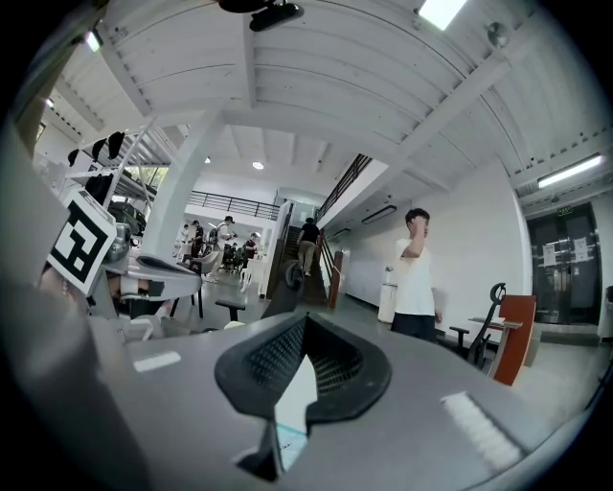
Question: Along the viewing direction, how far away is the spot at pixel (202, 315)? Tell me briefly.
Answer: The distance from the camera to the spot at pixel (202, 315) is 131.1 centimetres.

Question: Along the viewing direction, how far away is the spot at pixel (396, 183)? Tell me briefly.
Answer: The distance from the camera to the spot at pixel (396, 183) is 242.8 centimetres.

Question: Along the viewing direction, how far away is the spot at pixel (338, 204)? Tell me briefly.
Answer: The distance from the camera to the spot at pixel (338, 204) is 381.0 centimetres.

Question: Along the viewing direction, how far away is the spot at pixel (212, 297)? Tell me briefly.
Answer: The distance from the camera to the spot at pixel (212, 297) is 206.4 centimetres.

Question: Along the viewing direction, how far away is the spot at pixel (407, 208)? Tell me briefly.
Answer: The distance from the camera to the spot at pixel (407, 208) is 290.1 centimetres.

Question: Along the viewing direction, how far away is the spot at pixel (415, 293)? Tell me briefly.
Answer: The distance from the camera to the spot at pixel (415, 293) is 90.3 centimetres.

